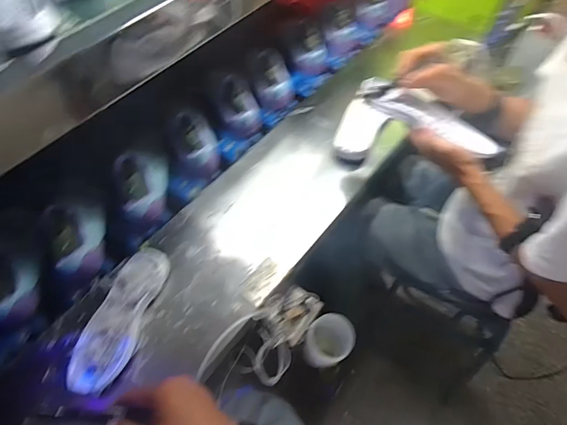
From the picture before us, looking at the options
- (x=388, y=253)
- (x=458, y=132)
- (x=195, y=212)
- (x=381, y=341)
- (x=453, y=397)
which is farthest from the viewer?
(x=381, y=341)

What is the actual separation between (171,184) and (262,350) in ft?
1.296

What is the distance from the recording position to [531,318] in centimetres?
129.6

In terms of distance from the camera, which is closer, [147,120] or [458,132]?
[458,132]

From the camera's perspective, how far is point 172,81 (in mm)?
959

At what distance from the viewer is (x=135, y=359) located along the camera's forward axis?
0.580 metres

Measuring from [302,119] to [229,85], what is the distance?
180 millimetres

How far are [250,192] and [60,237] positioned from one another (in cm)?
34.5

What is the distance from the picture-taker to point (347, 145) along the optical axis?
2.624 feet

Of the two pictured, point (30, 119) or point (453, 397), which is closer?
point (30, 119)

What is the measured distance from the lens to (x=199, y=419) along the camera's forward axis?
371 mm

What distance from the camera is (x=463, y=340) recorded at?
1.119m

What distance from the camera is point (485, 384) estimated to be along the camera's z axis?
109.0 centimetres

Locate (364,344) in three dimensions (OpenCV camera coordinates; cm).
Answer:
(25.7, 41.7, 121.3)

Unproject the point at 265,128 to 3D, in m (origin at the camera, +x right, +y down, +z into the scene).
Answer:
(-0.042, -0.198, 0.909)

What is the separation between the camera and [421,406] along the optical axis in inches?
43.87

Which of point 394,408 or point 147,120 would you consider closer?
point 147,120

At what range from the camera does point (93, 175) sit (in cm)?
83.5

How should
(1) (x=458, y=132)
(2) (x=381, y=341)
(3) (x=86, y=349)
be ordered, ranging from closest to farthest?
(3) (x=86, y=349)
(1) (x=458, y=132)
(2) (x=381, y=341)

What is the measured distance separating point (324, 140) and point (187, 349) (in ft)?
1.644

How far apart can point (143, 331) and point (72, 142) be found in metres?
0.410

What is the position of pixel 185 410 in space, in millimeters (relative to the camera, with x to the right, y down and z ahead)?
(-95, 192, 373)

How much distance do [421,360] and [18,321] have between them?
103.3 centimetres
